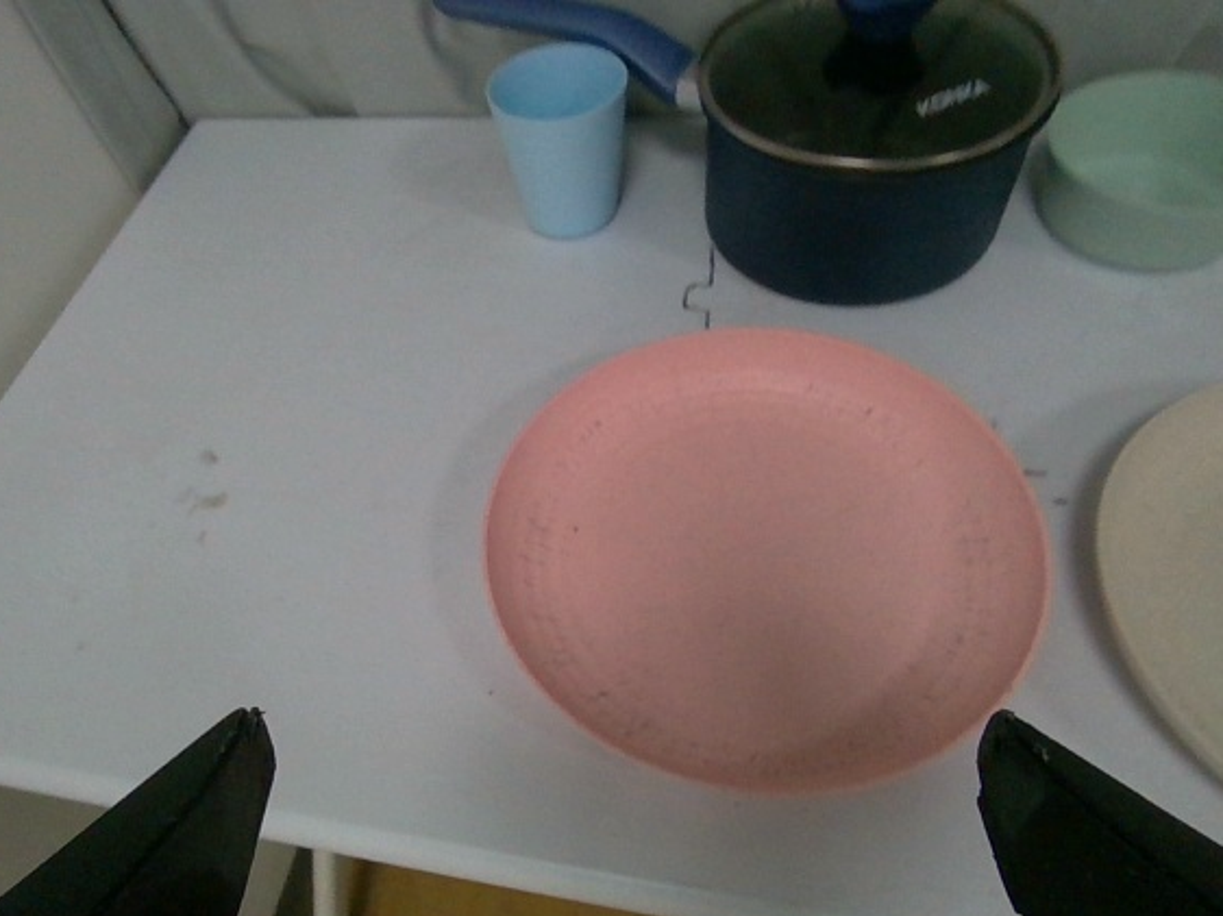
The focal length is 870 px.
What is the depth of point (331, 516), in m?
0.435
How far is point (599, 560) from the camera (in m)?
0.394
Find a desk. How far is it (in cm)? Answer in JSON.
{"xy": [244, 414], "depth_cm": 48.2}
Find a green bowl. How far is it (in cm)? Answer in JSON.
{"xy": [1137, 142], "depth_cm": 48.2}
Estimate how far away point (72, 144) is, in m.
0.557
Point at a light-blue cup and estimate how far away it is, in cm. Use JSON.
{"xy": [558, 135], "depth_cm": 46.0}
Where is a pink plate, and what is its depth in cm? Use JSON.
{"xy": [767, 555], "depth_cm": 38.5}
